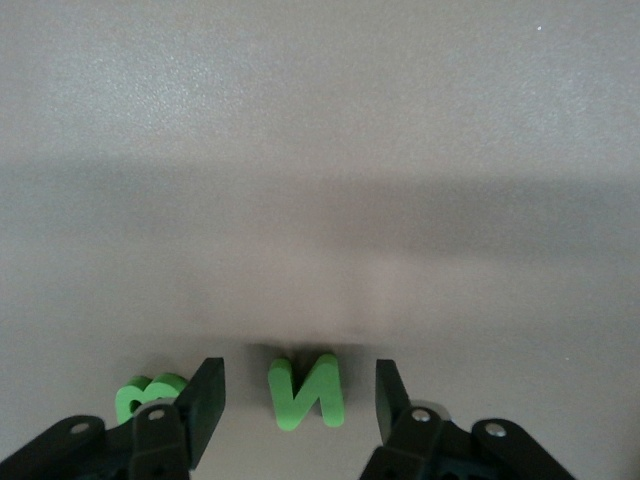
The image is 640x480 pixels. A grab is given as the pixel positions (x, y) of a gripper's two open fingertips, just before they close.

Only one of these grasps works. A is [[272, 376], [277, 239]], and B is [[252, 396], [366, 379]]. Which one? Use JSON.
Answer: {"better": "B", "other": "finger_hits_object"}

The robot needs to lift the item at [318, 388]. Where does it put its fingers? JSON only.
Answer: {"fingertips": [[250, 392], [367, 382]]}

